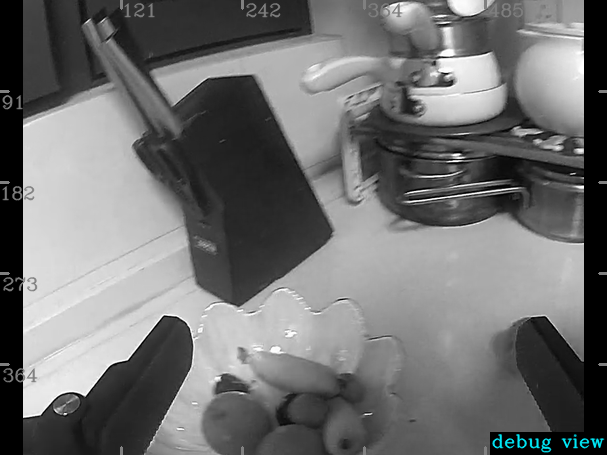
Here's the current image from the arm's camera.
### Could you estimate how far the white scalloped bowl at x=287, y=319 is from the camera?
approximately 33.9 centimetres

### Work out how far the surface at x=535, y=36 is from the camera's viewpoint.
approximately 36.1 centimetres

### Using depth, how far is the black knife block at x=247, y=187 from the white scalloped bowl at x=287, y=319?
approximately 14.1 centimetres

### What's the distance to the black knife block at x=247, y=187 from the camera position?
approximately 40.5 centimetres

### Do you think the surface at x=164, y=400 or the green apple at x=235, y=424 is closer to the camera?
the surface at x=164, y=400

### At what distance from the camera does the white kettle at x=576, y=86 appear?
approximately 34.3 centimetres

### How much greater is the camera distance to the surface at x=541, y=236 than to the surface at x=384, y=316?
approximately 6.0 centimetres

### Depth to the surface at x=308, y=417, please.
approximately 25.2 centimetres

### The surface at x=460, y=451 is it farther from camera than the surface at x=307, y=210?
nope

